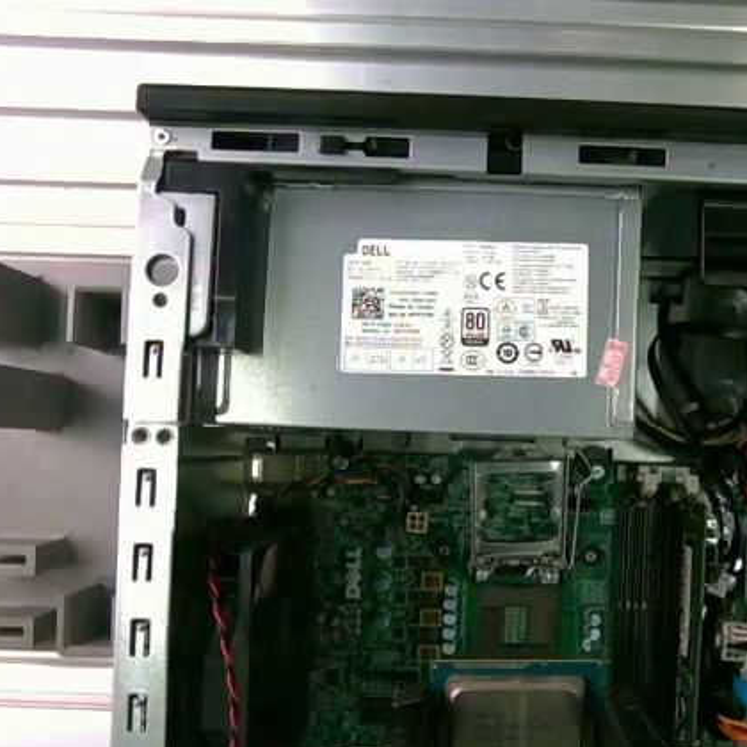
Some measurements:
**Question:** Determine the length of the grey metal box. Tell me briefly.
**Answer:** Estimated 4.6 inches.

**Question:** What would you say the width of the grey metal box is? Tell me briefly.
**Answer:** Approximately 3.1 inches.

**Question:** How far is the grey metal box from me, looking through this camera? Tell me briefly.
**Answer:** Close to 8.7 inches.

